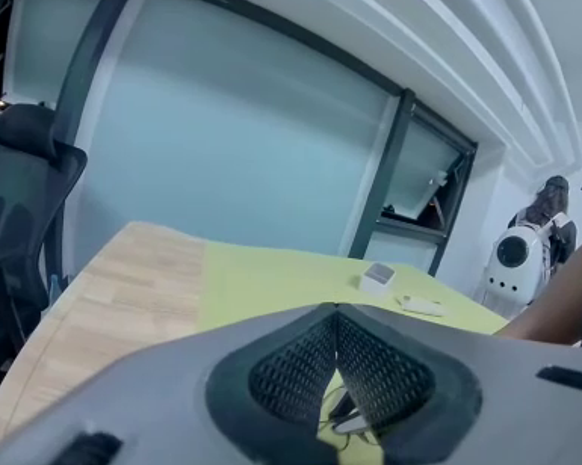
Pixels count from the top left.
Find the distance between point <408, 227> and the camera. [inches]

60.4 in

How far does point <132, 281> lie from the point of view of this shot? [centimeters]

46.7 cm

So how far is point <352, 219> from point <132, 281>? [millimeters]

1224 mm

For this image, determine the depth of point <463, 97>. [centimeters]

97.3 cm

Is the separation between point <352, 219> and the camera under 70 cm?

no

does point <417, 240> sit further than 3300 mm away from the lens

no

